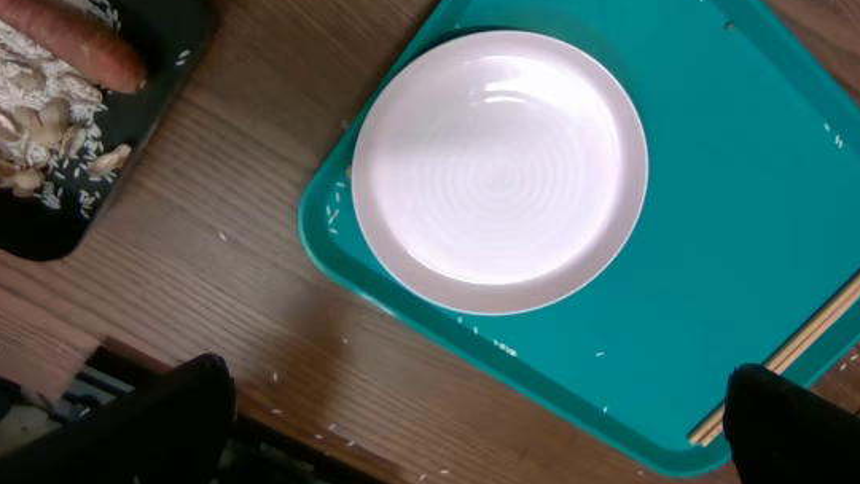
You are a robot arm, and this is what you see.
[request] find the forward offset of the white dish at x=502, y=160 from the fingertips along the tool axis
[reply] It's 24.3 centimetres.
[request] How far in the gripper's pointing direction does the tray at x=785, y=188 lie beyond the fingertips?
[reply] 26.8 centimetres from the fingertips.
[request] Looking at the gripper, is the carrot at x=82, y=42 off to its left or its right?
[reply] From what I can see, left.
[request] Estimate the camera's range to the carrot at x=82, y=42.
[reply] Estimated at 25.9 centimetres.
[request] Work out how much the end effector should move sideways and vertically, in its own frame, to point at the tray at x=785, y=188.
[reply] In the gripper's frame, pointing the fingers straight at the tray at x=785, y=188 calls for a shift of 22.0 centimetres right and 8.4 centimetres down.
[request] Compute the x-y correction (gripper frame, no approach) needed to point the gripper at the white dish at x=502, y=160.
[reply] In gripper coordinates, pointing the fingers straight at the white dish at x=502, y=160 calls for a shift of 1.3 centimetres right and 5.2 centimetres down.
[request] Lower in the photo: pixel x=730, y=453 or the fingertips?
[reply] In the photo, pixel x=730, y=453 appears lower than the fingertips.
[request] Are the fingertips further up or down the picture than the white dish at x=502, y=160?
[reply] In the picture, the fingertips appear further down.
